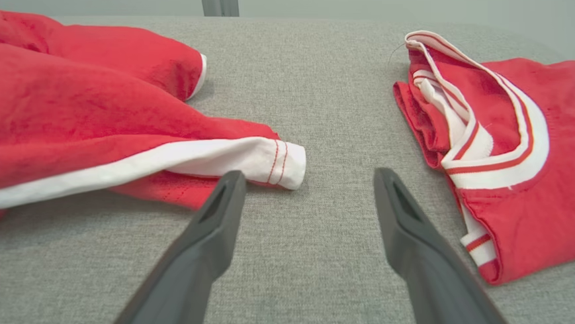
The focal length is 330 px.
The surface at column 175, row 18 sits 38 centimetres from the camera.
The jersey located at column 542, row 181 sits 17 centimetres from the camera.
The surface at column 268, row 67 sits 28 centimetres from the camera.
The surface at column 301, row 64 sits 29 centimetres from the camera.
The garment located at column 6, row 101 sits 15 centimetres from the camera.
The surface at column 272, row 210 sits 18 centimetres from the camera.
